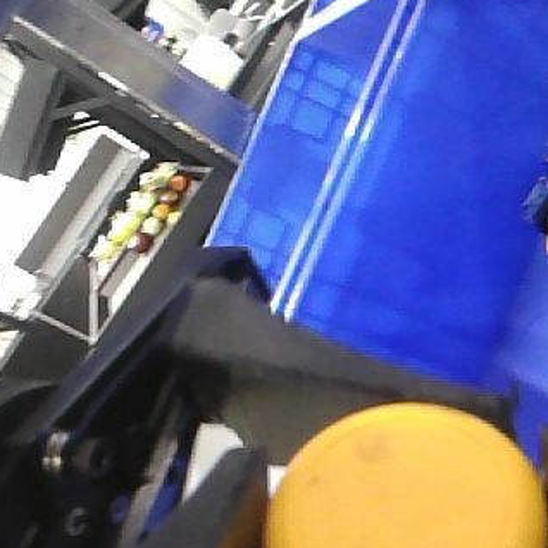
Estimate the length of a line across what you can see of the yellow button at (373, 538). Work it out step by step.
True size ≈ 3.2 cm
Edges: (264, 538), (547, 538)
Size in pixels = 547 - 264 = 283 px
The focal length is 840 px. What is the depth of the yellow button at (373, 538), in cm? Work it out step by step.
Distance = focal length * true size / size in pixels = 840 * 3.2 / 283 = 9.5 cm
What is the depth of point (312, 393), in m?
0.161
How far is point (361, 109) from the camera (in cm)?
62.5
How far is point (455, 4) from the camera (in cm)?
59.8
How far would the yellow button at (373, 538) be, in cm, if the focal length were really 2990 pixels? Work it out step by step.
Distance = focal length * true size / size in pixels = 2990 * 3.2 / 283 = 33.8 cm
